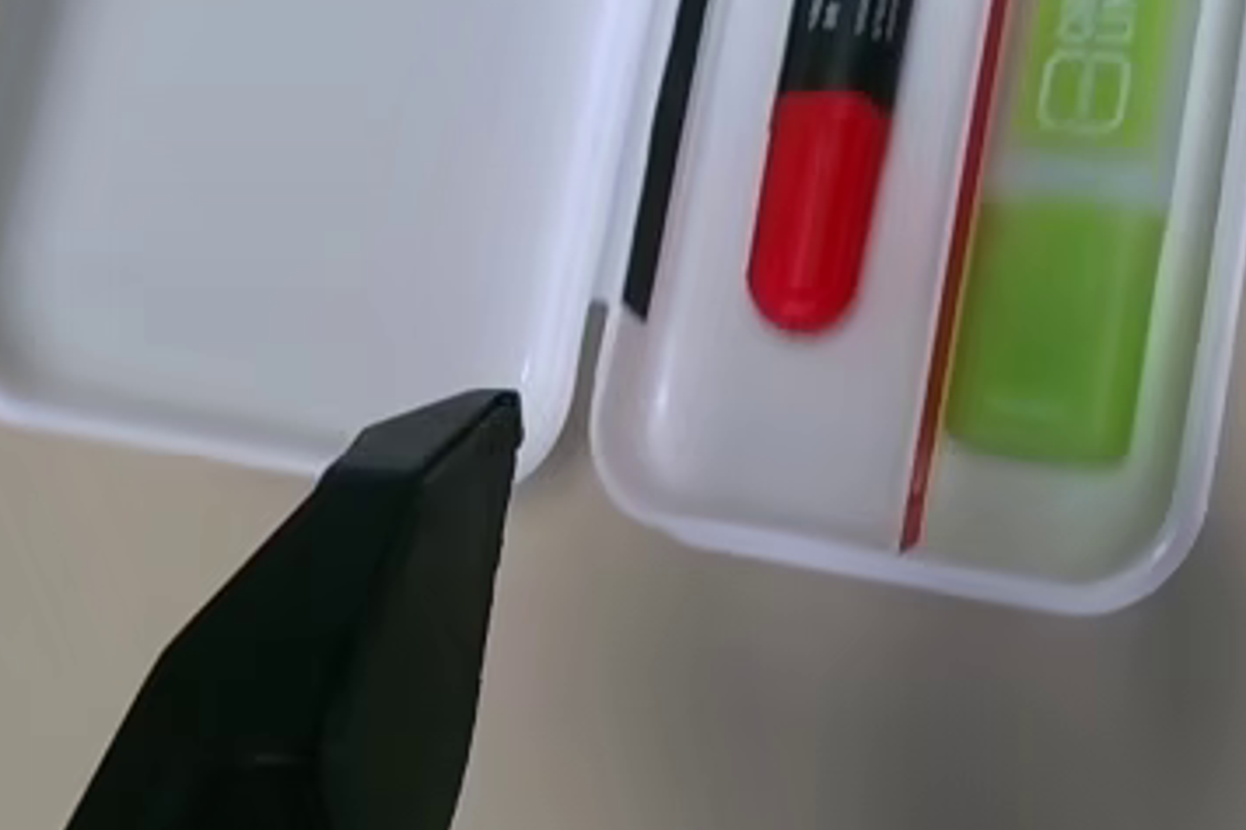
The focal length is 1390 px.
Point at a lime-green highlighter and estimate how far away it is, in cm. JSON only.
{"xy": [1062, 285], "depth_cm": 18.6}
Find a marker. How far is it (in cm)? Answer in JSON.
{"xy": [827, 127], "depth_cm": 19.7}
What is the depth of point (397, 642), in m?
0.090
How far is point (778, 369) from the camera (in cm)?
20.4
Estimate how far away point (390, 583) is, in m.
0.090
